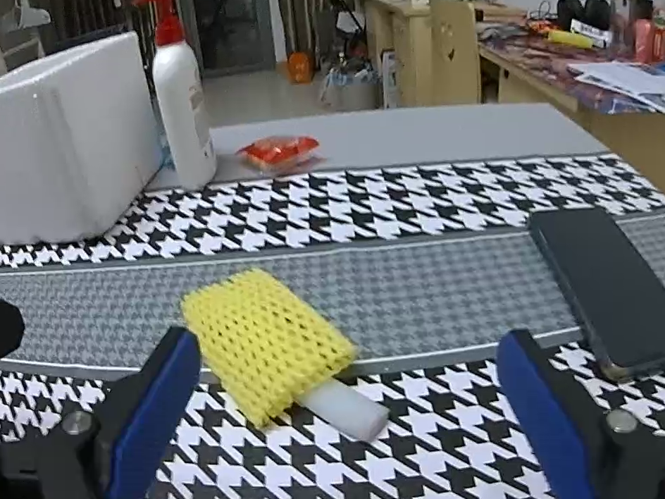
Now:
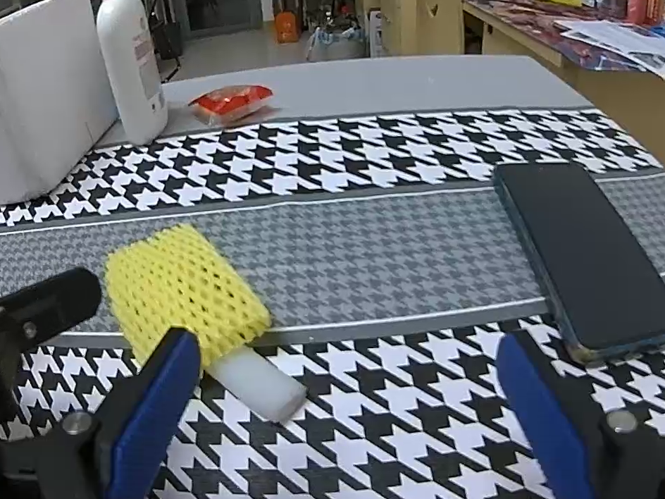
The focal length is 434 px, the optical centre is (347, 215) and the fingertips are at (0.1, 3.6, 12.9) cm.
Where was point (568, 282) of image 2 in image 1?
[598, 310]
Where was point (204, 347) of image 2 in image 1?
[298, 378]
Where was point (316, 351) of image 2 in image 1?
[392, 379]
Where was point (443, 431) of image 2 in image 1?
[506, 441]
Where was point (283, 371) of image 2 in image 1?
[368, 398]
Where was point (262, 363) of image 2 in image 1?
[348, 391]
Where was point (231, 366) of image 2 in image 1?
[320, 395]
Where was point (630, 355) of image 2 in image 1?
[653, 371]
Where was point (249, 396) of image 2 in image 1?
[337, 420]
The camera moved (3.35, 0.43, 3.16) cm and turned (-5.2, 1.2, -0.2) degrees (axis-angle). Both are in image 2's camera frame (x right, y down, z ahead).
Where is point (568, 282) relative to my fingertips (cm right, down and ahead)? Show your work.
Same point in image 1: (598, 310)
Lens distortion: too large to triangulate
Depth ≈ 20.1 cm
Right of the camera ≈ 11.5 cm
Down from the camera ≈ 3.5 cm
Offset = (right, down, depth) - fingertips = (11.5, 3.5, 20.1) - (0.1, 3.6, 12.9) = (11.4, -0.1, 7.2) cm
If I closed now, would that point be between the fingertips? no
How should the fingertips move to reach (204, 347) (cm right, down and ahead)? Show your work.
Same point in image 1: (298, 378)
Lens distortion: too large to triangulate
Depth ≈ 17.3 cm
Right of the camera ≈ -6.1 cm
Down from the camera ≈ 5.6 cm
Offset = (right, down, depth) - fingertips = (-6.1, 5.6, 17.3) - (0.1, 3.6, 12.9) = (-6.2, 2.0, 4.4) cm
If I closed now, would that point be between the fingertips? no
